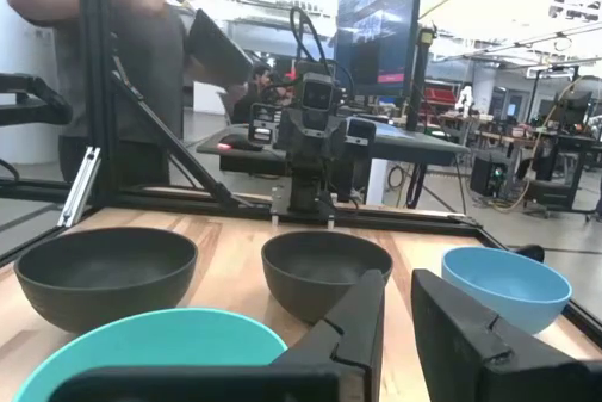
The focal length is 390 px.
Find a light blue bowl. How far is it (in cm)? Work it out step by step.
Location: (520, 288)
Edges: (459, 248), (559, 314)
Size in pixels = √((559 − 459)² + (314 − 248)²) = 120 px
Actual size ≈ 14.8 cm
Distance from the camera = focal length × actual size / size in pixels = 390 × 14.8 / 120 = 48.1 cm
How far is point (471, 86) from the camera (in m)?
4.959
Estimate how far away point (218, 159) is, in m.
1.053
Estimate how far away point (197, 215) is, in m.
0.725
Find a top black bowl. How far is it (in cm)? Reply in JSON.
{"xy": [107, 274], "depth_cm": 41.4}
